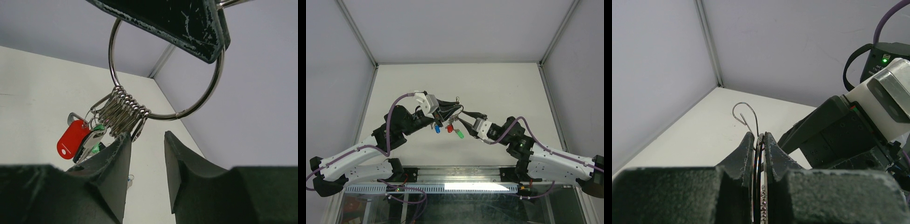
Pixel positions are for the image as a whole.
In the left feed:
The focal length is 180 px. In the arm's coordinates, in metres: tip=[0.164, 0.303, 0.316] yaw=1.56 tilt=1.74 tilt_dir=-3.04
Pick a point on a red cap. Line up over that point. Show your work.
Red cap: pixel (71, 139)
Where the gripper would land: (147, 134)
Gap right in the image ~ -0.052 m
Gap up in the image ~ 0.013 m, after correcting for the viewing angle (in raw pixels, the point is below the landing spot)
Image right, in the arm's axes = (cos(yaw), sin(yaw)) = (cos(1.56), sin(1.56)) = (0.011, 1.000)
Image up, in the arm's axes = (-sin(yaw), cos(yaw)) = (-1.000, 0.011)
Move = gap right * image right + gap up * image up = -0.052 * (0.011, 1.000) + 0.013 * (-1.000, 0.011) = (-0.014, -0.052) m
New position = tip + move = (0.164, 0.303) + (-0.014, -0.052) = (0.150, 0.251) m
Length of the move = sqrt((-0.014)**2 + (-0.052)**2) = 0.054 m
Lined up before the move (within 0.02 m)? 0.054 >= 0.02, so no
